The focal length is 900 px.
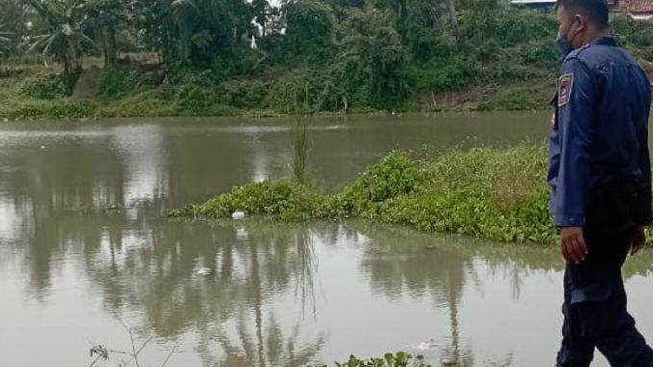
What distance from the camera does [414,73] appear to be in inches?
1274

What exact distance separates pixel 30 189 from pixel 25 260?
5.06 m

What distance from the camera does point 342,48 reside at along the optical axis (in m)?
33.1

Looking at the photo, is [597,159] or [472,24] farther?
[472,24]

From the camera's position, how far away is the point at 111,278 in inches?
313

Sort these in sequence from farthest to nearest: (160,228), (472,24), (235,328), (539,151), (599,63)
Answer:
(472,24)
(539,151)
(160,228)
(235,328)
(599,63)

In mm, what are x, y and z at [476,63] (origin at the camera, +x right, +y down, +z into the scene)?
(5528, -4424, 32794)

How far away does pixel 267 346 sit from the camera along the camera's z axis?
231 inches

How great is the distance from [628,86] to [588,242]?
0.56 metres

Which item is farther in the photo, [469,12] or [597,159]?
[469,12]

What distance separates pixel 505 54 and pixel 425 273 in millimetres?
26610

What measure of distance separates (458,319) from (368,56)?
25.6 meters

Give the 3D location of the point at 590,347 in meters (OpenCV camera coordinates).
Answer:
(0.98, 0.60, 3.32)

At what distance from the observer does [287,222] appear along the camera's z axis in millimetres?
10286

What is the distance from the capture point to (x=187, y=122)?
93.9ft

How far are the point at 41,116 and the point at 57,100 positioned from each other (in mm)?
2361

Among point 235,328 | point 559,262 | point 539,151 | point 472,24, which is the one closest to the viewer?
point 235,328

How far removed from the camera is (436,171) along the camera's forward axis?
37.6ft

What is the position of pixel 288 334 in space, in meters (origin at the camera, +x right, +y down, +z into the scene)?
(-0.25, 1.01, 6.12)

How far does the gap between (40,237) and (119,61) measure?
27.0m

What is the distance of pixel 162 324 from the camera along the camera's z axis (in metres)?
6.44

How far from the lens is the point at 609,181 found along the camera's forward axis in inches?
121
